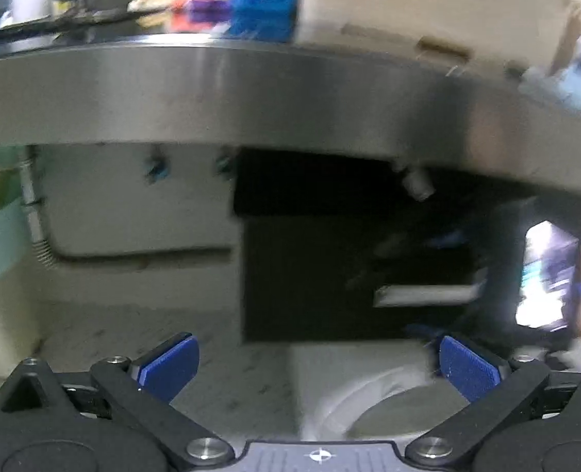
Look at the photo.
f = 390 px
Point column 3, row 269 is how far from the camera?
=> 57.6 centimeters
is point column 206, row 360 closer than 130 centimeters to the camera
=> yes
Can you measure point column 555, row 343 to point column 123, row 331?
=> 104.7 centimeters
